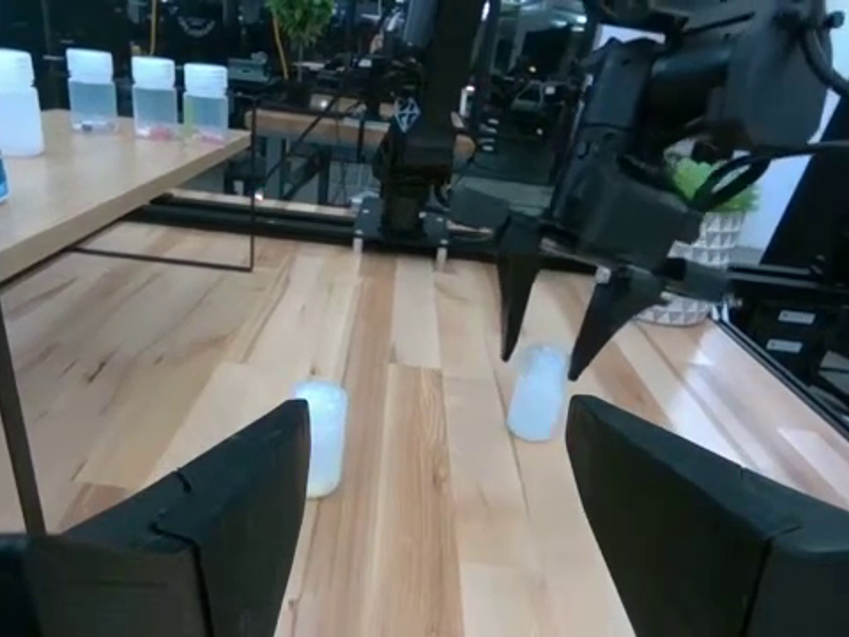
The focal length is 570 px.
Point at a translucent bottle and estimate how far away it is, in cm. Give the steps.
Location: (154, 69)
Opposite edges: (153, 56), (156, 138)
Size in pixels = sqrt((156 - 153)^2 + (138 - 56)^2) = 82 px
Actual size: about 6.0 cm
Depth = focal length * actual size / size in pixels = 570 * 6.0 / 82 = 41.7 cm
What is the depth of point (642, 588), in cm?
8.1
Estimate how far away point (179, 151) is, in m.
0.439
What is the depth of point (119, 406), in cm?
38.4
